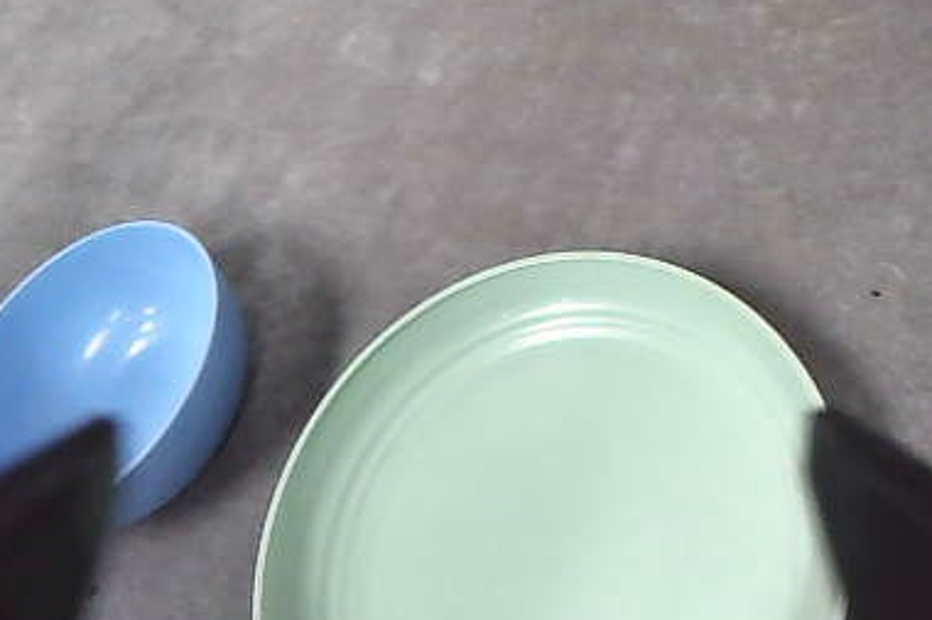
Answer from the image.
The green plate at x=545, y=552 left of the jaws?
No.
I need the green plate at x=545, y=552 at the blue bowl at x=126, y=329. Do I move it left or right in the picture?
Left.
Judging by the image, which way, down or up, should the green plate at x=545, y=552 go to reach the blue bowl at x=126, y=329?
Up.
